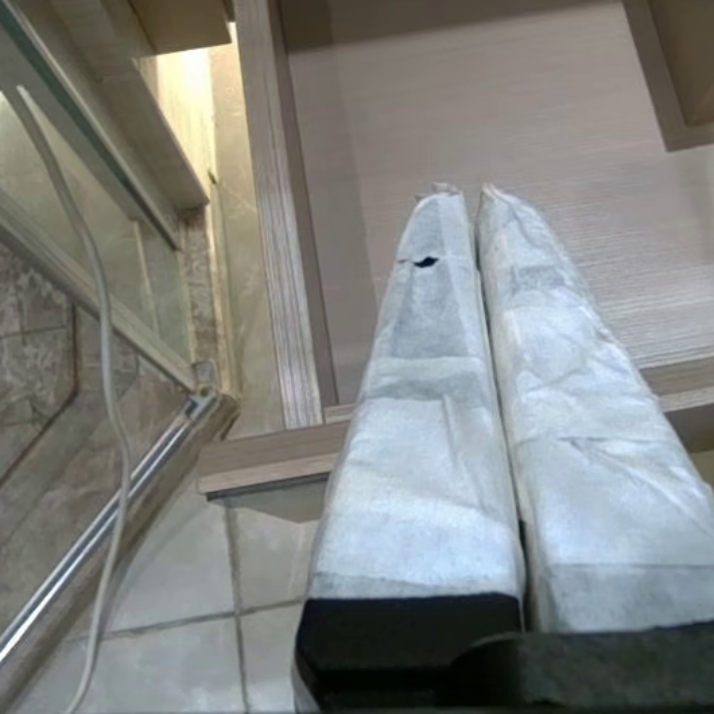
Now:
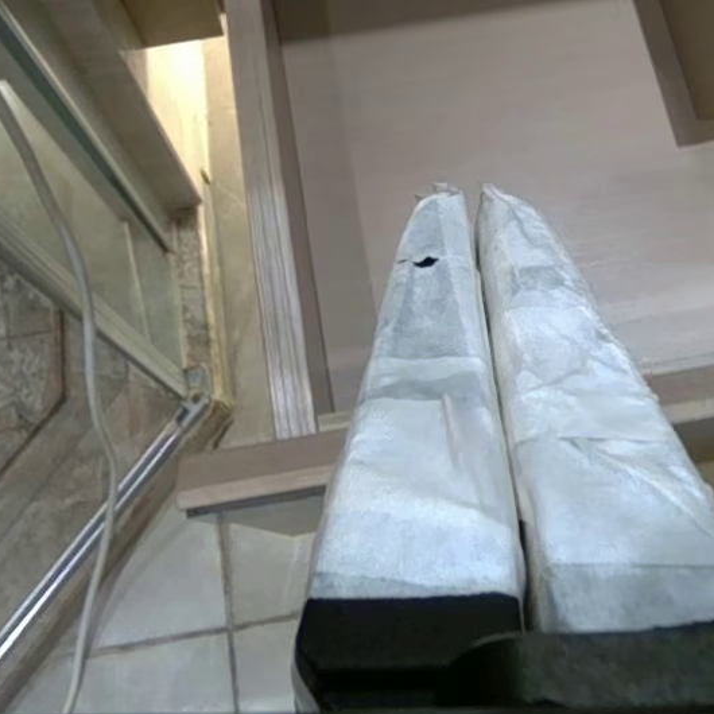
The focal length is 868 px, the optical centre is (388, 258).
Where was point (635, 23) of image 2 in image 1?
[626, 31]
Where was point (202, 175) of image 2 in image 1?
[209, 176]
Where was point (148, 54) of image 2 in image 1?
[158, 60]
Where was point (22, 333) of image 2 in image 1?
[35, 329]
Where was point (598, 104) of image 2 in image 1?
[590, 110]
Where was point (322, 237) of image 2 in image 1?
[327, 238]
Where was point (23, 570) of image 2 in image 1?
[38, 556]
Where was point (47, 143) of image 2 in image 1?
[64, 148]
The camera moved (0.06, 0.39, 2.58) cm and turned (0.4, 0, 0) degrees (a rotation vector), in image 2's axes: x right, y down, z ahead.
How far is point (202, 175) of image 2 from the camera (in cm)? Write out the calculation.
In image 1: (209, 176)
Lens distortion: small
Corrected for the turn = (209, 176) rotated by (-0.4, 0, 0) degrees = (209, 182)
Disparity in x = 209 − 202 = 7 px, too small to triangulate
Estimated depth ≈ 78.3 cm
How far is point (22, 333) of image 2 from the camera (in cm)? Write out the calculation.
In image 1: (35, 329)
Lens distortion: small
Corrected for the turn = (35, 329) rotated by (-0.4, 0, 0) degrees = (35, 335)
Disparity in x = 35 − 22 = 13 px
Pixels from centre = 35 − 388 = -353 px
Depth = (focal length × move right − pixels from centre × move ahead) / disparity = (868 × 0.06 − (-353) × 2.58) / 13 = (52.08 − (-910.74)) / 13 = 962.82 / 13 = 74.1 cm
